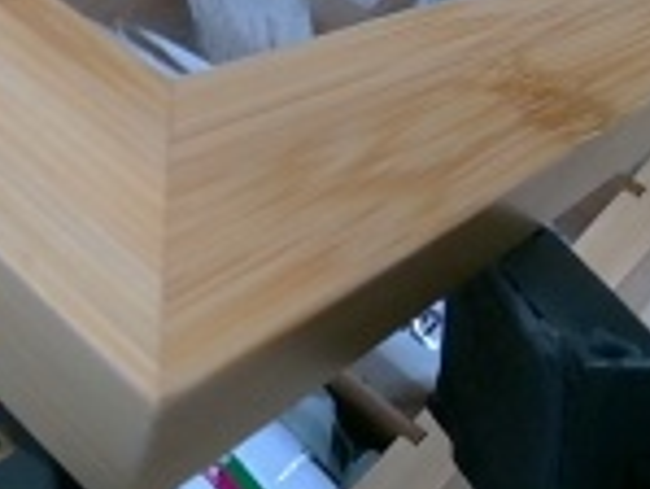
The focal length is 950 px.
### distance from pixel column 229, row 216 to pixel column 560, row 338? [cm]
2.7 cm.

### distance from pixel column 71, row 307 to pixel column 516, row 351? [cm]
3.7 cm.

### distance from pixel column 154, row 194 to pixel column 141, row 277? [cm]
0.9 cm.

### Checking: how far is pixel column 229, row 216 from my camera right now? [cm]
7.1 cm.

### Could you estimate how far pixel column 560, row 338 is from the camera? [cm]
7.6 cm.

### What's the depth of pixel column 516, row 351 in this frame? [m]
0.080 m.

